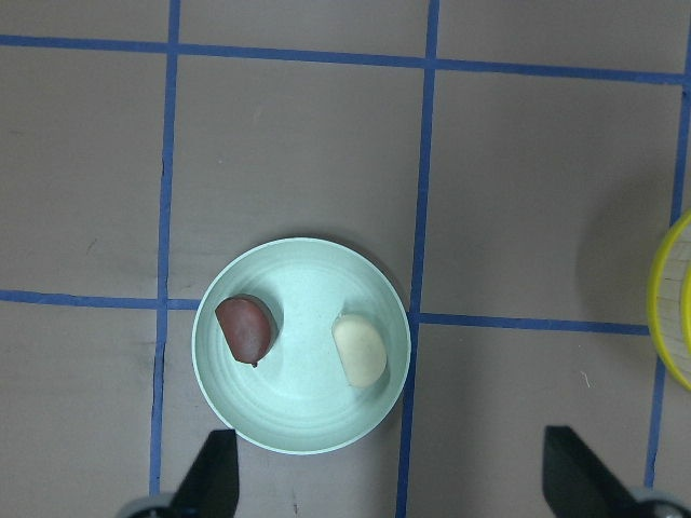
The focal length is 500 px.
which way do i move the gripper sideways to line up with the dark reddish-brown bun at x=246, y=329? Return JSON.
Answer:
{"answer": "left"}
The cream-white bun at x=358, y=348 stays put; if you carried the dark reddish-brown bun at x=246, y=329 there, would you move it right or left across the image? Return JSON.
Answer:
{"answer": "right"}
